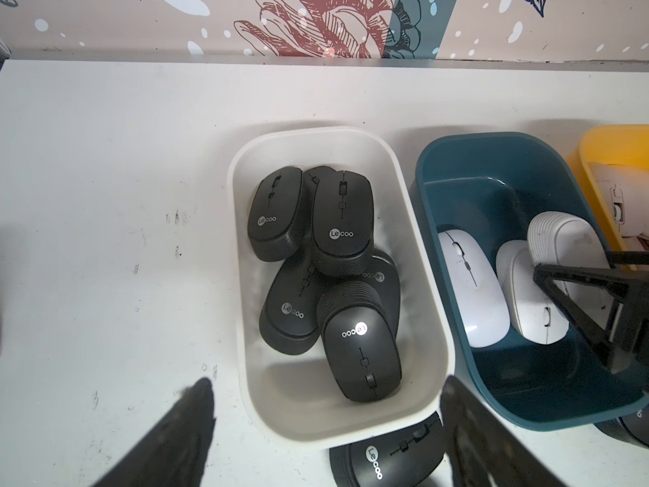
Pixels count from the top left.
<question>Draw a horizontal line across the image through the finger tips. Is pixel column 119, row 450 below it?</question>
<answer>yes</answer>
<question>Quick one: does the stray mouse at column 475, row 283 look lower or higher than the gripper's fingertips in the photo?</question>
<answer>higher</answer>
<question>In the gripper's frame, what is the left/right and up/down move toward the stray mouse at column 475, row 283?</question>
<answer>right: 5.8 inches, then down: 3.3 inches</answer>
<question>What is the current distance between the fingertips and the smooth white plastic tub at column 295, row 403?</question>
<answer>7.2 inches</answer>
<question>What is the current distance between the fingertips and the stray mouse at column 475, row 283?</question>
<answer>9.2 inches</answer>
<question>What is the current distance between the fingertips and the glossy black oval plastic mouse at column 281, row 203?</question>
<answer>7.9 inches</answer>
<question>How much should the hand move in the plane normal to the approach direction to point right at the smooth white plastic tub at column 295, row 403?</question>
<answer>left: 1.0 inches, then down: 6.1 inches</answer>
